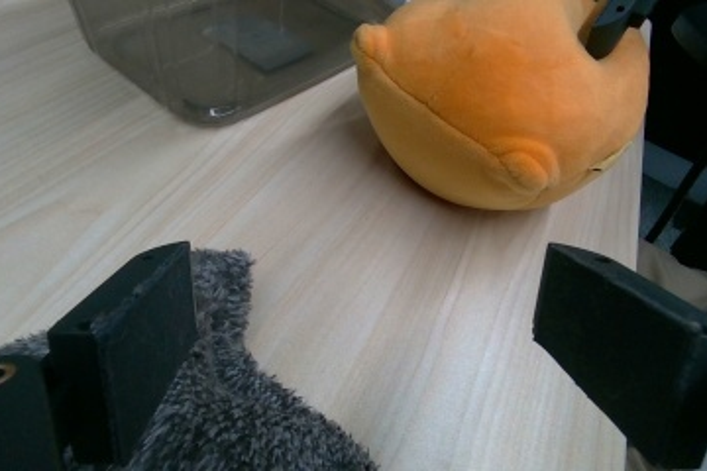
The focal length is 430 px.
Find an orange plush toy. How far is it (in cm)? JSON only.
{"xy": [489, 108], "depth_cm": 17.0}
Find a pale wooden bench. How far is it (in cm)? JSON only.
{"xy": [30, 167], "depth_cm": 20.3}
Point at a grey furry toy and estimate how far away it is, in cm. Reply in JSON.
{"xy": [236, 420], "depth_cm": 11.2}
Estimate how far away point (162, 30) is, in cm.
20.1
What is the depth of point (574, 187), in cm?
19.4
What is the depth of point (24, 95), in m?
0.234
